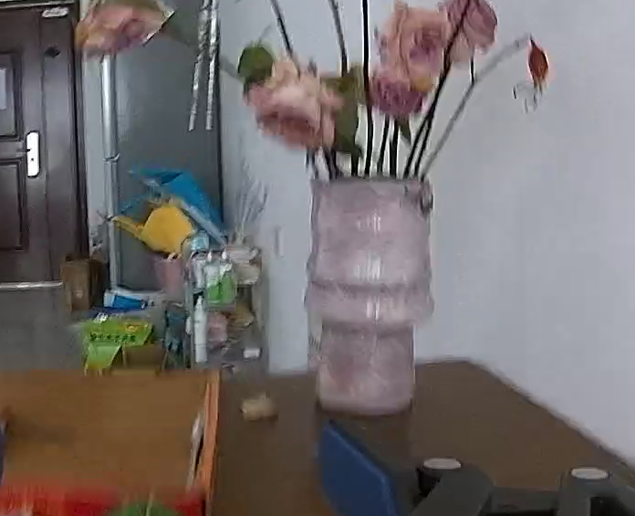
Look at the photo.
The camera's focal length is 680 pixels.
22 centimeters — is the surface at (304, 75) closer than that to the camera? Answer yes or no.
No.
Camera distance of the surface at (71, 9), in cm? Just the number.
442
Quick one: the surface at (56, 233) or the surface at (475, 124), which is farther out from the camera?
surface at (56, 233)
